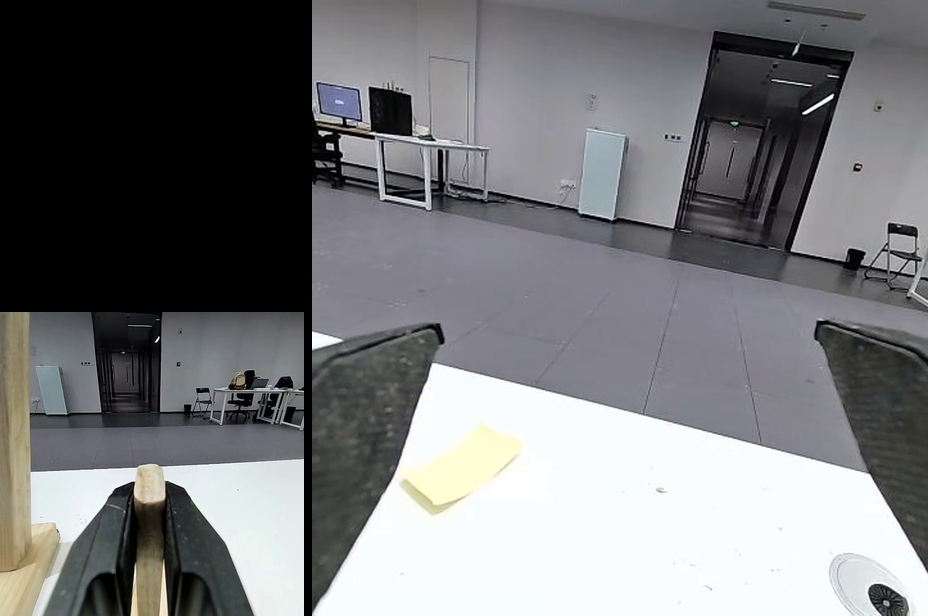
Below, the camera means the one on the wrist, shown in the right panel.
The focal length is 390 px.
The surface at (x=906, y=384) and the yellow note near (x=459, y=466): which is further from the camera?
The yellow note near (x=459, y=466) lies farther out.
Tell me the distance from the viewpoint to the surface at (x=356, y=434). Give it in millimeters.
The camera is 69 mm from the surface at (x=356, y=434).
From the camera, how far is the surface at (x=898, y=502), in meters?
0.064 m or so.
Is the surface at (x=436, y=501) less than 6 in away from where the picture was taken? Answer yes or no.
no
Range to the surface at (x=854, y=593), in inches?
Around 10.3 in.
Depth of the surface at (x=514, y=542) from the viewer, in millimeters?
Around 274 mm.
